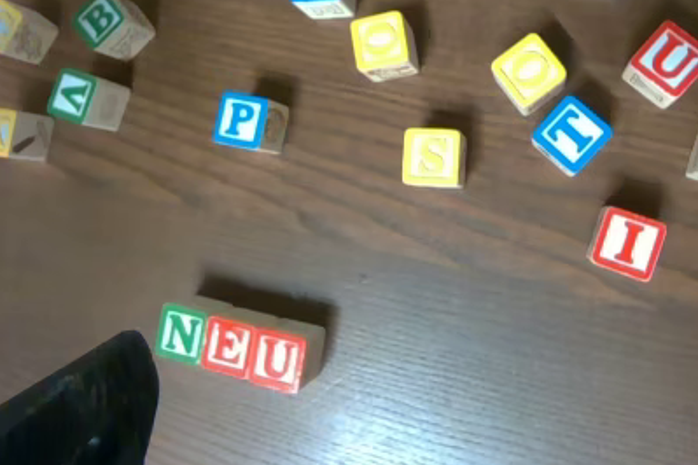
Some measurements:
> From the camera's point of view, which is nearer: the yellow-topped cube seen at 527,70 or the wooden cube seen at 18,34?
The yellow-topped cube
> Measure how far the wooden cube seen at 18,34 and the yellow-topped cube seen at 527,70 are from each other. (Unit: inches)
Roughly 13.0 inches
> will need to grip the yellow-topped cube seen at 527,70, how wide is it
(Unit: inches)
Roughly 1.2 inches
